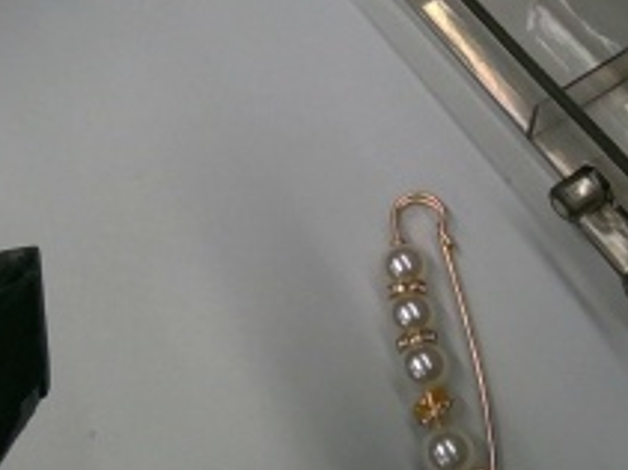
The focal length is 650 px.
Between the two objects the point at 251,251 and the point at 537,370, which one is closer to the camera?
the point at 537,370

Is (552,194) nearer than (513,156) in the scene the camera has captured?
Yes

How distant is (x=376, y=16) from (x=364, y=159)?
0.049 meters

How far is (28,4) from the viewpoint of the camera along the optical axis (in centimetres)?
22.4

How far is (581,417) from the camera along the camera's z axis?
148 millimetres

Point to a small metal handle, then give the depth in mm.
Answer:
[617,233], 148 mm

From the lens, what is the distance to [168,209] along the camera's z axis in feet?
0.605

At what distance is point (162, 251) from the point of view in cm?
18.0

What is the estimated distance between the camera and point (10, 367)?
0.067 m

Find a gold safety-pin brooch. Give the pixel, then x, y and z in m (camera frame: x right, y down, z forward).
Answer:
(433, 355), at (0.027, 0.028, 0.151)

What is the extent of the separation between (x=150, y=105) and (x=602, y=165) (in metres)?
0.129

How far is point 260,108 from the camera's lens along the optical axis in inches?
7.56

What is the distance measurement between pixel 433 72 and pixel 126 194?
3.78 inches

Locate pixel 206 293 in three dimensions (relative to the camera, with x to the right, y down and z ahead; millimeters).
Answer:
(-29, 16, 173)

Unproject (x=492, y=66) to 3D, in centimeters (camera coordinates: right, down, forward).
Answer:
(5.0, -4.8, 18.4)

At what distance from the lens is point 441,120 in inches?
7.12

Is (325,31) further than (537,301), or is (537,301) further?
(325,31)

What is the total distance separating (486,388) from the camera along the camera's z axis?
15.3cm

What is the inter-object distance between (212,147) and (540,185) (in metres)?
0.092
